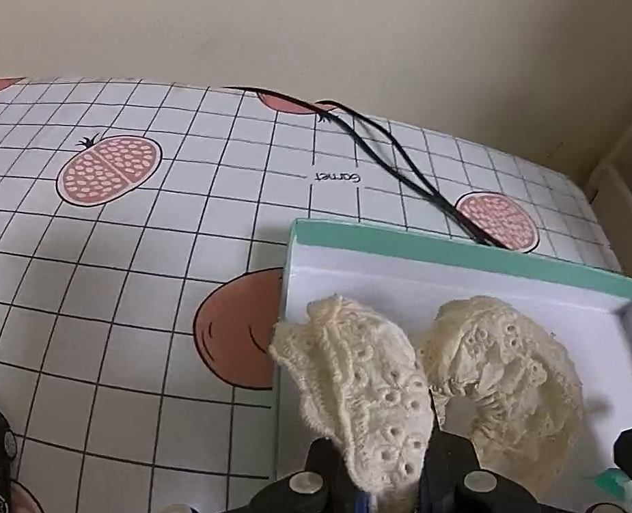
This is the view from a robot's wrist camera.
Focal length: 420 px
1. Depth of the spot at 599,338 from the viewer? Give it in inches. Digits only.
8.2
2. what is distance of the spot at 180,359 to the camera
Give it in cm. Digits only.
16.5
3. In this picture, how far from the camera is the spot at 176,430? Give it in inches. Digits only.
5.7
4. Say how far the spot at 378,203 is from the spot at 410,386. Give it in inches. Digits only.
6.9
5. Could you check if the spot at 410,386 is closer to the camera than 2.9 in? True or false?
false
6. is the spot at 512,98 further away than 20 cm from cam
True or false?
true
